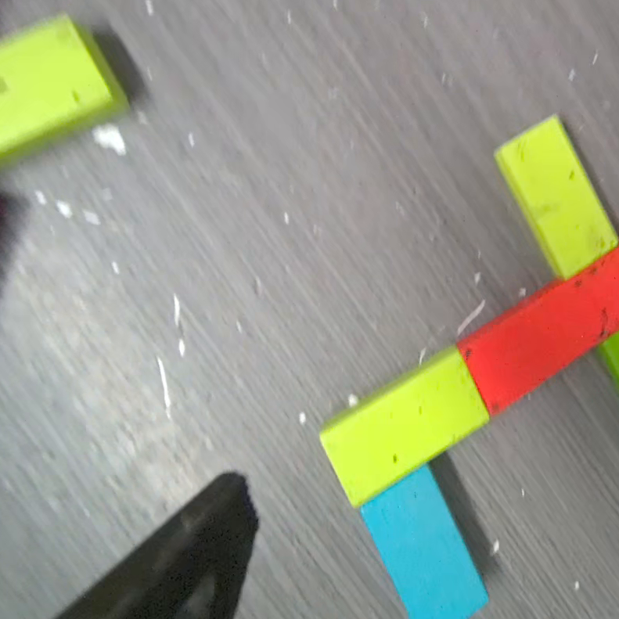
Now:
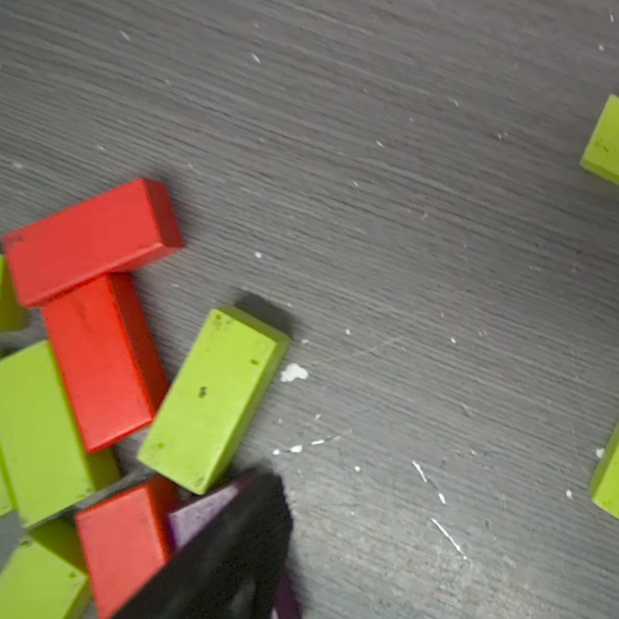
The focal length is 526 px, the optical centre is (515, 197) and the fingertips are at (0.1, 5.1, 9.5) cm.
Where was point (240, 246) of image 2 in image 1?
out of view
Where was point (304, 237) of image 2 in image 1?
[205, 25]
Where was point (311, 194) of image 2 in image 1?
out of view
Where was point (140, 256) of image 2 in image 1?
out of view
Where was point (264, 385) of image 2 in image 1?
[72, 128]
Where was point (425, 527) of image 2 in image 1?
[147, 362]
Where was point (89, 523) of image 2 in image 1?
out of view
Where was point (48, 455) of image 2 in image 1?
out of view
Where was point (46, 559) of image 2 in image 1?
out of view
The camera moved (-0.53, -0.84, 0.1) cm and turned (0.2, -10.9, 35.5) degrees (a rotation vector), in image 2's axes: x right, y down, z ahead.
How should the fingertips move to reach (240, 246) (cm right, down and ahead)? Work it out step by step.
In image 1: out of view, so can't triangulate
Estimated depth ≈ 23.1 cm
Right of the camera ≈ -12.1 cm
Down from the camera ≈ 2.0 cm
From the fingertips = (right, down, depth) - fingertips = (-12.1, 2.0, 23.1) - (0.1, 5.1, 9.5) = (-12.2, -3.1, 13.6) cm
Would closing now pinch that exact spot? no
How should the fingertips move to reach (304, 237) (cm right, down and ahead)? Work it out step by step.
In image 1: (205, 25)
Lens distortion: small, but non-square pixels can throw off triangulation
Estimated depth ≈ 23.1 cm
Right of the camera ≈ -9.3 cm
Down from the camera ≈ 1.6 cm
From the fingertips = (right, down, depth) - fingertips = (-9.3, 1.6, 23.1) - (0.1, 5.1, 9.5) = (-9.4, -3.5, 13.6) cm
Would closing now pinch that exact spot? no
